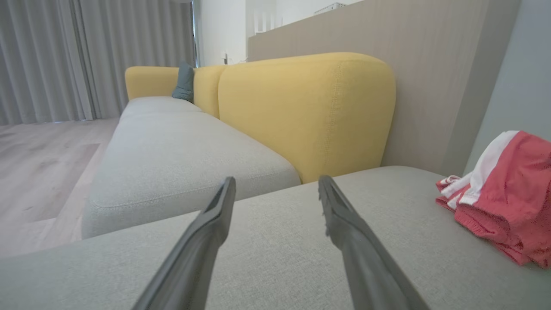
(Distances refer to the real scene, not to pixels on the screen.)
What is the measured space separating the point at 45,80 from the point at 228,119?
2.88 meters

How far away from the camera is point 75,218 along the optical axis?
880mm

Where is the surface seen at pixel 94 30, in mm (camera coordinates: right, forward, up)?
(-2301, 2547, 1712)

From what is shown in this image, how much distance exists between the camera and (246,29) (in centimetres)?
163.3

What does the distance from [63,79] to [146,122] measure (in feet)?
8.78

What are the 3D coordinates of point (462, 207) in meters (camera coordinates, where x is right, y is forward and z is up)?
(0.304, 0.331, -0.070)

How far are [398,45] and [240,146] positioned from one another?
2.058 feet

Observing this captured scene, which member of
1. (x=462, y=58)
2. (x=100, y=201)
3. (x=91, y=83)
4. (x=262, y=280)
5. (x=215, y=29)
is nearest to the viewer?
(x=262, y=280)

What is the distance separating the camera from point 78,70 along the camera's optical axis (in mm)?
2543

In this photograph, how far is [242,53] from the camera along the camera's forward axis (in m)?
1.76

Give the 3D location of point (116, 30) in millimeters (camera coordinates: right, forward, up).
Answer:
(-2089, 2661, 1770)

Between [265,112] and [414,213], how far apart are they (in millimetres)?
676

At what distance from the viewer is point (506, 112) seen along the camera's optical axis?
2.101 feet

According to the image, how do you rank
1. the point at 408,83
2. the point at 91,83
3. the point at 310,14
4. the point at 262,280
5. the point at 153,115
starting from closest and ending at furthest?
the point at 262,280
the point at 408,83
the point at 153,115
the point at 310,14
the point at 91,83

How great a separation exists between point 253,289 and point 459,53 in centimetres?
75.8

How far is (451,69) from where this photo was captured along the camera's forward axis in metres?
0.57

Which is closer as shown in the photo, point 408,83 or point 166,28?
point 408,83

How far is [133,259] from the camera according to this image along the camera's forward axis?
0.26 m

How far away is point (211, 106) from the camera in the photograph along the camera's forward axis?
1600 mm

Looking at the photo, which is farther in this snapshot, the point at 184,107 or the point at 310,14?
the point at 184,107

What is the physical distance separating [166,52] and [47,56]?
4.527ft

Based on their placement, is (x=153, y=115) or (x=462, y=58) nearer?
(x=462, y=58)

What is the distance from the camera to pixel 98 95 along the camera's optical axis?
9.134 feet
